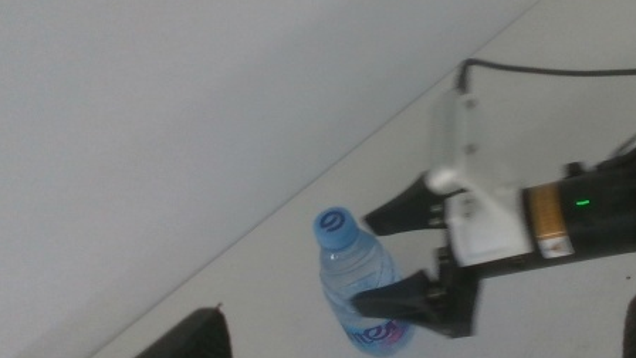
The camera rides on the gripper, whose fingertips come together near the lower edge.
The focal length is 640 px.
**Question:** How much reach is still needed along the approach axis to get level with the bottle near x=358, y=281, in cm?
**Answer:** Around 33.1 cm.

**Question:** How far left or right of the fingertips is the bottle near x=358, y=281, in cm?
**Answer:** Left by 4.2 cm.

